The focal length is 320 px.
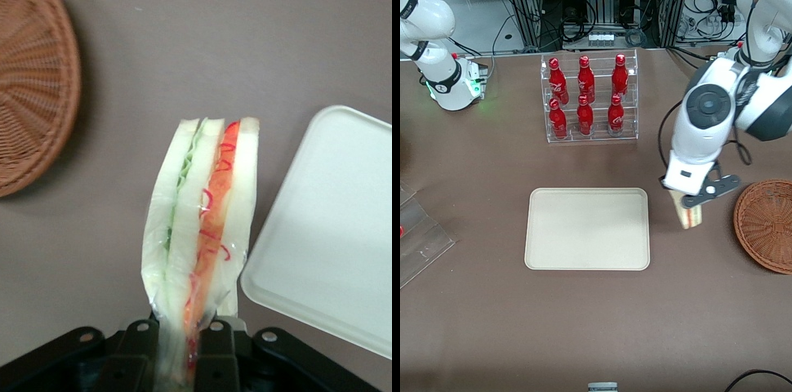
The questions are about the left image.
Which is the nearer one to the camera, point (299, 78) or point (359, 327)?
point (299, 78)

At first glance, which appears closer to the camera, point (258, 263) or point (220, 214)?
point (220, 214)

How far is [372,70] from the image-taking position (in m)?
0.349

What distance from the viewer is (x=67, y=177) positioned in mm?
428

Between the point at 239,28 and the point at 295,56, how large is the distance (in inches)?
2.83

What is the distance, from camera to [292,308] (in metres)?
0.407

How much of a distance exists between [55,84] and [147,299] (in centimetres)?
30.2

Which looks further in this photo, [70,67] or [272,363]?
[70,67]

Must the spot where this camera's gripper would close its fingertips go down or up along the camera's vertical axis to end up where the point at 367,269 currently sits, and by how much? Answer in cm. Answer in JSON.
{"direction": "down", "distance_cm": 3.9}

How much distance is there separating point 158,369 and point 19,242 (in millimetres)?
418

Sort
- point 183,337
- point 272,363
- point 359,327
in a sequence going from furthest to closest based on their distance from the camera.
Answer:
point 359,327 > point 183,337 > point 272,363

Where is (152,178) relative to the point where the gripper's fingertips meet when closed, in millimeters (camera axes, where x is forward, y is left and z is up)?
(248, 52, 77)

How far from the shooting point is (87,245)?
44.2 centimetres

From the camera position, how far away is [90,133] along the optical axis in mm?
412

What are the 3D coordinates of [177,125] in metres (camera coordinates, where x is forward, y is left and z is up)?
(0.395, 0.022, 0.087)

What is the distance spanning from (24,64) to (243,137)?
35.1 centimetres

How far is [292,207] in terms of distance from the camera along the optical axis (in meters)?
0.388

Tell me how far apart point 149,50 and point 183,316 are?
348 millimetres

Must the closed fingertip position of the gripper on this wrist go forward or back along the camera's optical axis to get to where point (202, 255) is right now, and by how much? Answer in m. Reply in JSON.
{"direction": "back", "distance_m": 0.034}

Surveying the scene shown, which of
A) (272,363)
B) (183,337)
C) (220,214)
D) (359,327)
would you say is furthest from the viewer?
(359,327)

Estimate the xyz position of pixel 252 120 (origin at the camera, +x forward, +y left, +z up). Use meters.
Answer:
(0.180, -0.032, 0.043)

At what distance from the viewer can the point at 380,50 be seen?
0.345 m

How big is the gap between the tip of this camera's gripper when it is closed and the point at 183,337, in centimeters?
4.5

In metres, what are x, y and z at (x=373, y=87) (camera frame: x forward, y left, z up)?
(0.352, -0.204, 0.124)

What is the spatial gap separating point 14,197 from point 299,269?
1.297 feet

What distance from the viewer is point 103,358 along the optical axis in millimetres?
107

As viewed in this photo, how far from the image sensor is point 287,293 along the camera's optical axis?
406 millimetres
